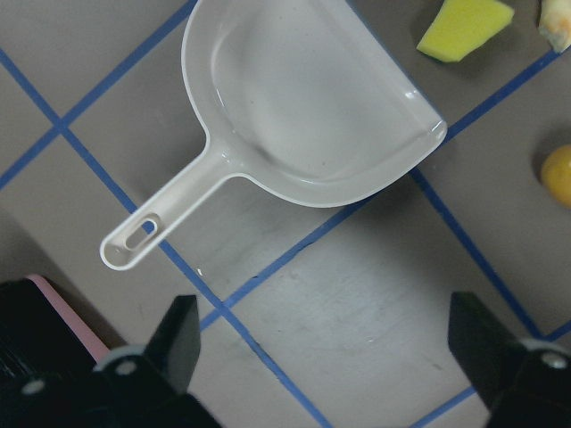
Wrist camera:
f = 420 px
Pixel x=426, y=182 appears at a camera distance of 426 millimeters.
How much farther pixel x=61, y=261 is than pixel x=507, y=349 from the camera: 337 millimeters.
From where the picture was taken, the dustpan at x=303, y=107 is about 408 millimeters away.
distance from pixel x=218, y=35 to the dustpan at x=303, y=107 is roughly 104 millimeters
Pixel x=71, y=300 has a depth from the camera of 452 millimeters.
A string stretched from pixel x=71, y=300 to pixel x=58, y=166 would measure 145 millimeters.
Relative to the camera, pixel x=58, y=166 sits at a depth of 423 millimeters.
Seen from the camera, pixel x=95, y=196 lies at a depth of 429 millimeters.
